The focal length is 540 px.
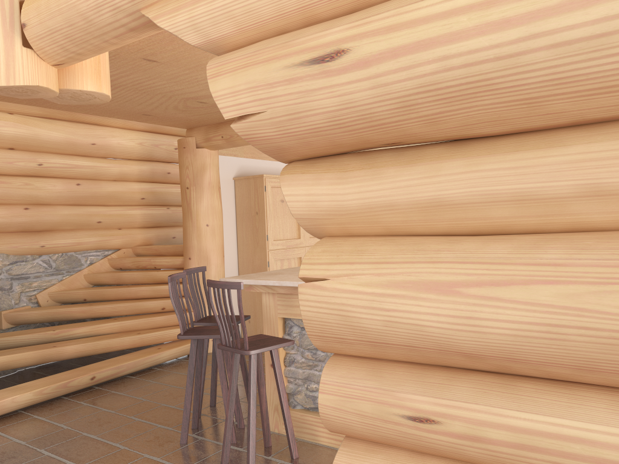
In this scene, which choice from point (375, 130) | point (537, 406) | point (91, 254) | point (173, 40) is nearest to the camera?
point (537, 406)

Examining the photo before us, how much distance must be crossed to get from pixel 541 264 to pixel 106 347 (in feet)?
18.8

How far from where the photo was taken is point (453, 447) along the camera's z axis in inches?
67.1

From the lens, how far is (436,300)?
1.68m

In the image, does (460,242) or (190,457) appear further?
(190,457)

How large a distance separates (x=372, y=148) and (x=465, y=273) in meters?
0.67

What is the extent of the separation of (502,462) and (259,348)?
219 cm

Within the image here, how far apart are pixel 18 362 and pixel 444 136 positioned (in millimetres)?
5363

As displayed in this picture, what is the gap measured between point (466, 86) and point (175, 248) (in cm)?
648

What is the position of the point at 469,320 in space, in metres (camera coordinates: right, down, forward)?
(0.48, 0.27, 1.61)

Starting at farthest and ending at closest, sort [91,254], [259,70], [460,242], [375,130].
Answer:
[91,254] → [259,70] → [375,130] → [460,242]

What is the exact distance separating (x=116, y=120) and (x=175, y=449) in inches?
204

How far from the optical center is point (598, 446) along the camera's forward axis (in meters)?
1.45

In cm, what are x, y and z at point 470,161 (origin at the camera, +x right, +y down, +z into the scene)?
(52, -23, 174)

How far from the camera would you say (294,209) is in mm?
2136

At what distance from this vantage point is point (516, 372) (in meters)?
1.68

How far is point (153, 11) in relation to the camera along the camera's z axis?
257cm

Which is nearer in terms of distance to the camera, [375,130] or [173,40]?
[375,130]

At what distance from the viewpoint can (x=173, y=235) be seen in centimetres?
850

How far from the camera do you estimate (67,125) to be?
7.15 metres

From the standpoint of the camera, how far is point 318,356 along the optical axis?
413cm

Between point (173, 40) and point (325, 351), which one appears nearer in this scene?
point (325, 351)

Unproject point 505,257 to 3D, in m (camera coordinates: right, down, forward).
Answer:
(0.58, 0.08, 1.60)
